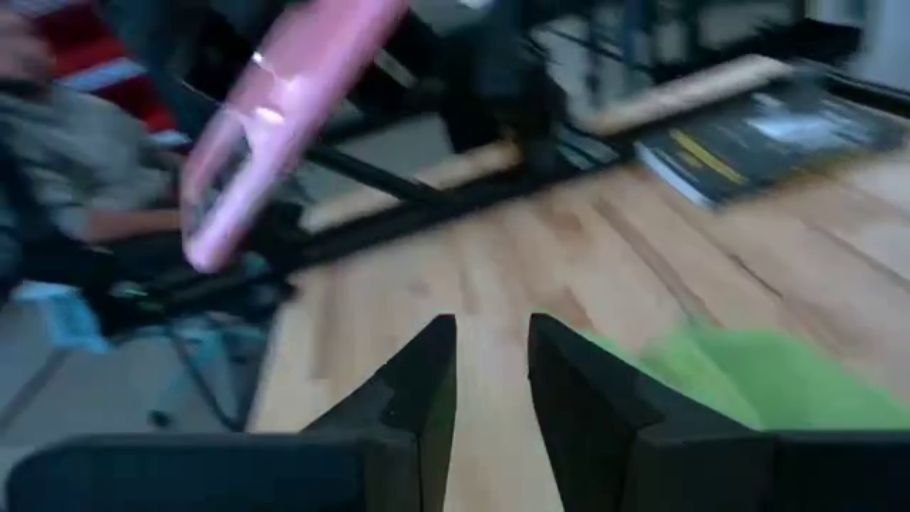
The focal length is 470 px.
For the fingers to line up with the cloth at x=740, y=377, the hand should shift 7 in right.
Projected onto the approach axis, the distance from the fingertips to the cloth at x=740, y=377 comes to 6 in.
To line up on the cloth at x=740, y=377, the camera view shows the gripper should go down.
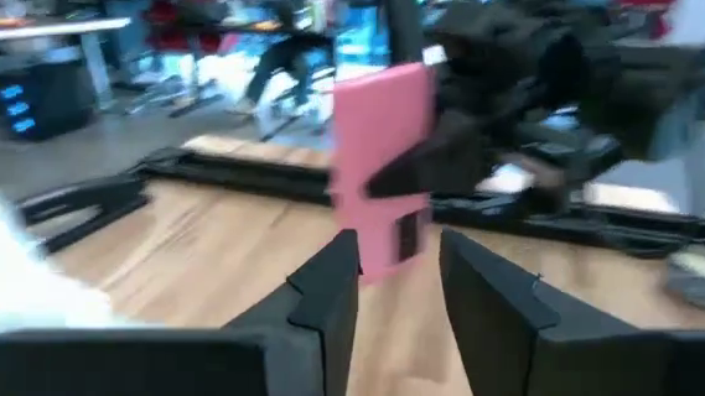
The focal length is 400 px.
Projected onto the approach axis, the distance from the fingertips to the pink phone at x=382, y=159 comes to 6 in.
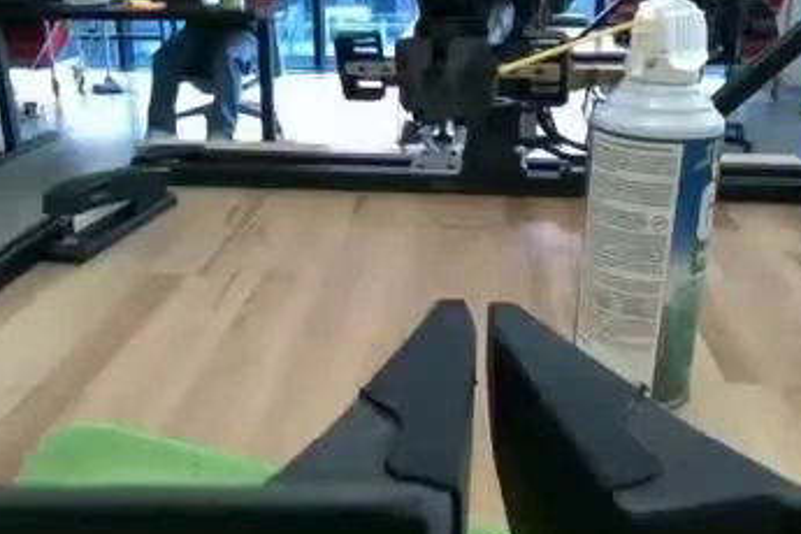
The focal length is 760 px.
Projected onto the approach axis, the distance from the fingertips to the cloth at x=142, y=463 comes to 7 in.
